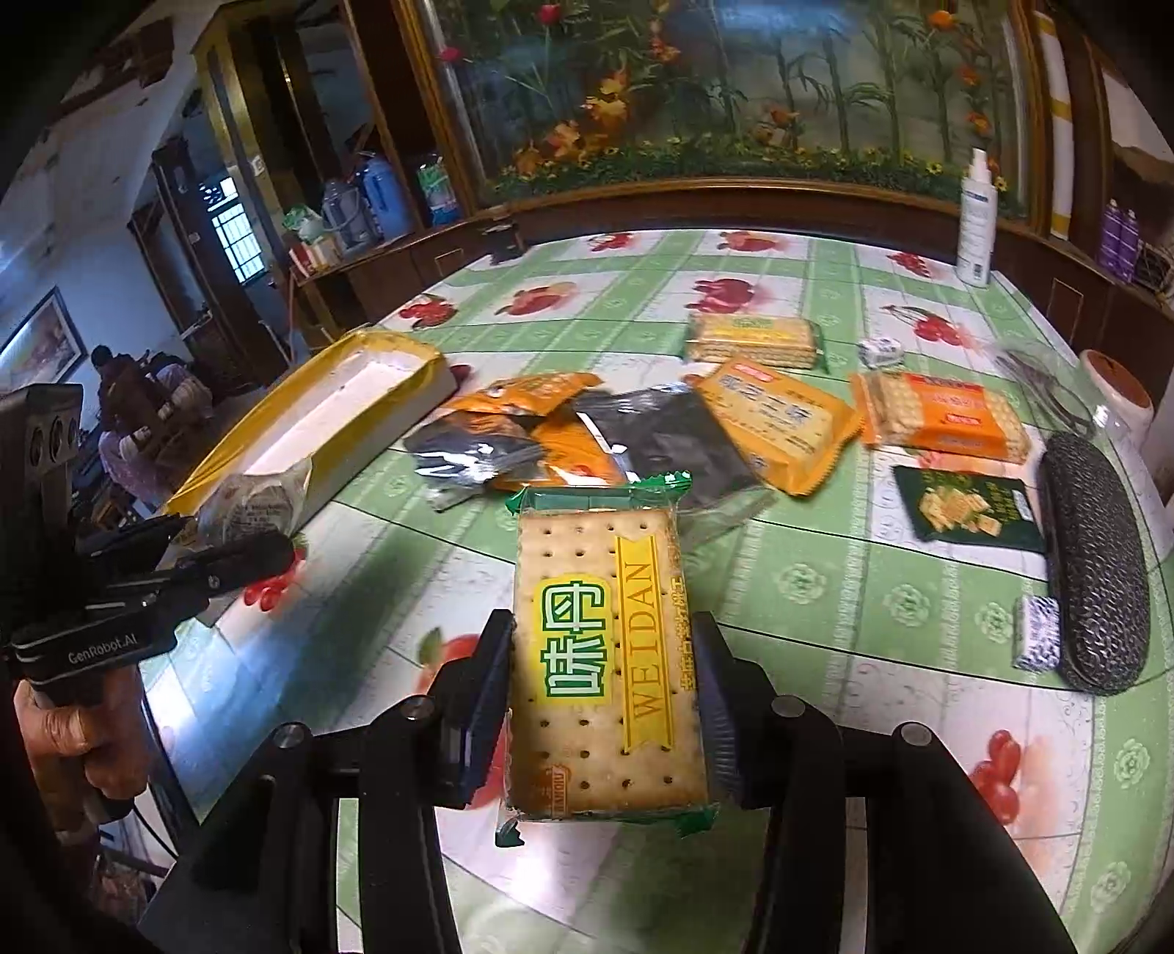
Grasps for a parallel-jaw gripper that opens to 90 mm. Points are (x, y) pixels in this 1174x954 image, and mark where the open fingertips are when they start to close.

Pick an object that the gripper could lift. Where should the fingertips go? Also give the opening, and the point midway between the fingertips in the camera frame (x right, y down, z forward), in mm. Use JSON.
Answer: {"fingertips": [[856, 340], [899, 374]], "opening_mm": 51, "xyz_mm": [203, -110, 273]}

